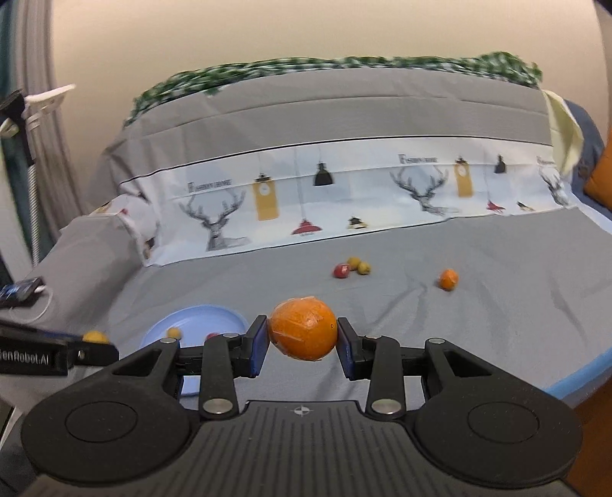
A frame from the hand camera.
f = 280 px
Prompt: Find the distance between the spot at pixel (x=508, y=365) and the camera. Use millimeters.
Response: 320

Prompt: Given the spot at pixel (x=267, y=288) and the spot at pixel (x=366, y=123), return the one farther from the camera.
Response: spot at pixel (x=366, y=123)

Prompt: In this photo, does the spot at pixel (x=533, y=208) lie less than 500mm from the point the shot was taken from?
Response: nope

Prompt: Which is the more distant of the spot at pixel (x=309, y=222) and the spot at pixel (x=543, y=332)?
Response: spot at pixel (x=309, y=222)

Prompt: Depth reading at the spot at pixel (x=488, y=213)? Use millimeters.
Response: 732

Prompt: how far apart the spot at pixel (x=508, y=365) and the spot at pixel (x=543, y=332)
Use millimeters.
Response: 114

Prompt: Length of the straight line joining the spot at pixel (x=267, y=288) and the spot at pixel (x=309, y=222)? Use millimeters.
Response: 275

